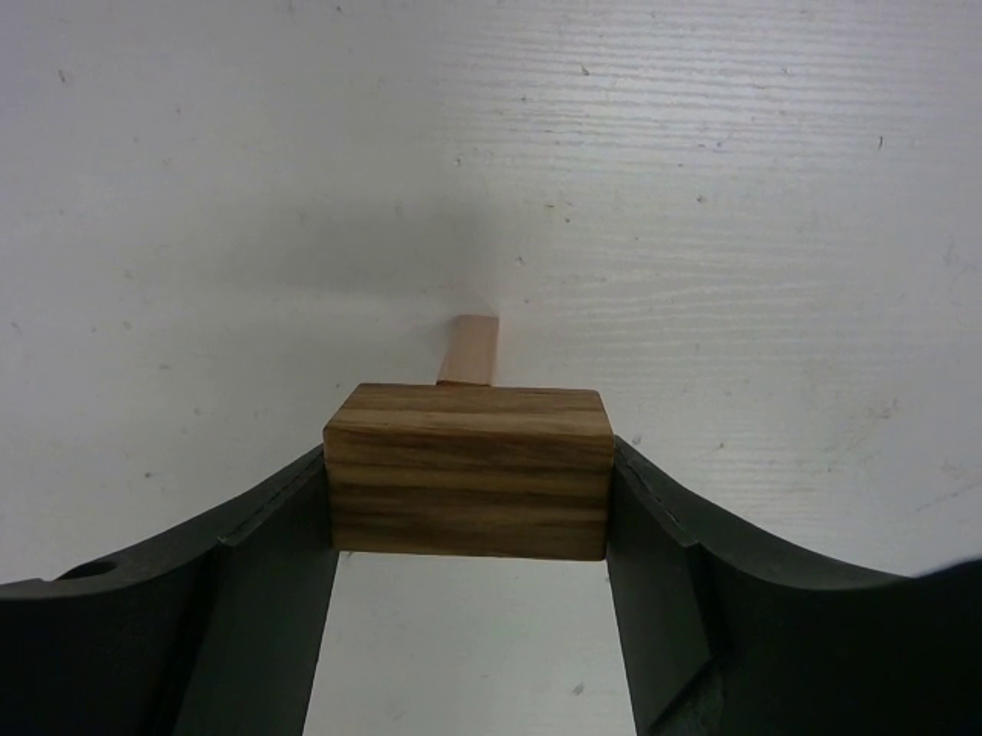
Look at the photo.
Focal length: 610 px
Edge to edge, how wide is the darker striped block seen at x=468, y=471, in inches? Around 1.5 in.
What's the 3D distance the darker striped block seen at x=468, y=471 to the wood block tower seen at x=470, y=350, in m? Around 0.077 m.
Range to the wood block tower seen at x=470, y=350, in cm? Around 19.6 cm.
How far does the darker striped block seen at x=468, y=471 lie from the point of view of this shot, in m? Around 0.125 m.
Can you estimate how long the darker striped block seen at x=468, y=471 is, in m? Around 0.058 m.
